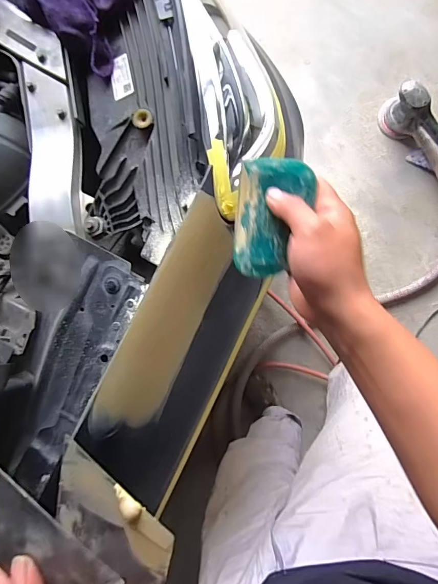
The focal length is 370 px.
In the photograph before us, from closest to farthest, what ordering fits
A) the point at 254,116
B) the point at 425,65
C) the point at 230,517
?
1. the point at 254,116
2. the point at 230,517
3. the point at 425,65

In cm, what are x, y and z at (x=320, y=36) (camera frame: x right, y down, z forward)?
(34.9, -88.3, 117.9)

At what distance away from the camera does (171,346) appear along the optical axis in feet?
1.346

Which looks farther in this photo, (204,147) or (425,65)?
(425,65)

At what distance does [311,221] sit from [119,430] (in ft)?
0.958

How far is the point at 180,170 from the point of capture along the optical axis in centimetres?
42.3

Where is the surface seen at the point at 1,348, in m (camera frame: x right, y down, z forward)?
(-0.245, 0.061, 0.432)

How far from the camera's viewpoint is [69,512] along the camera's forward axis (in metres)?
0.220

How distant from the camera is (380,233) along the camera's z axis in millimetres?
1178

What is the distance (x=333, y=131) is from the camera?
1.173 metres

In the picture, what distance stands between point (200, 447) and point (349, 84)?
1.316m

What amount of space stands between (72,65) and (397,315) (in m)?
1.132

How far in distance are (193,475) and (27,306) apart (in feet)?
3.149

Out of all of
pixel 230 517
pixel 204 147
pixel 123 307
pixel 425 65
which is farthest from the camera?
pixel 425 65

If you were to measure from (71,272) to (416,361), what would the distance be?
0.384 m

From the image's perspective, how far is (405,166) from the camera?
115.4 cm

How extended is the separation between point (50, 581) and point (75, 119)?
488 mm

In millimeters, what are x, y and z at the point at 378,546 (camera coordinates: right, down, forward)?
(184, 288, 446)

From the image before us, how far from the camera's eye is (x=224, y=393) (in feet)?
4.136

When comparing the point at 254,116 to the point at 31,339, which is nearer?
the point at 31,339

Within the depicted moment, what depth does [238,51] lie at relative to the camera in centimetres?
56.7

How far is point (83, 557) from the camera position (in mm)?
224
